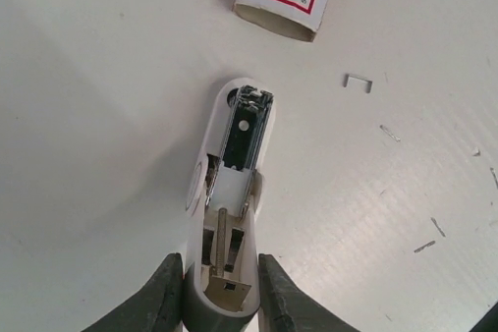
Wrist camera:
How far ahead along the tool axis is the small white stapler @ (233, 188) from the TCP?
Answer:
Roughly 3.4 cm ahead of the tips.
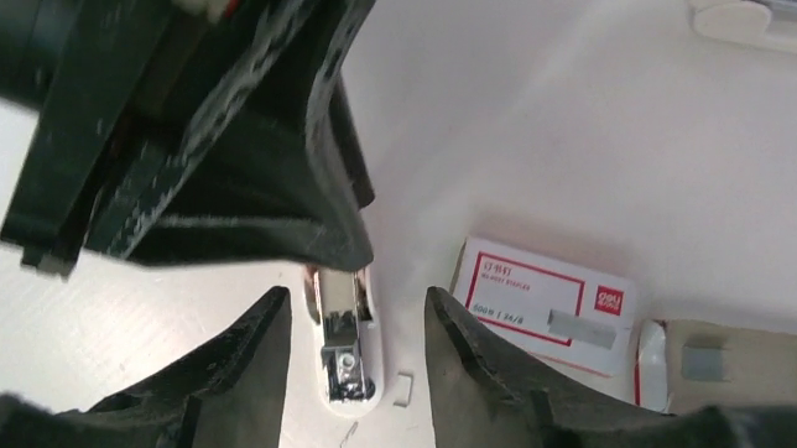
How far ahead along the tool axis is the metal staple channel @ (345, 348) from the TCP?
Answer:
Roughly 2.0 cm ahead of the tips.
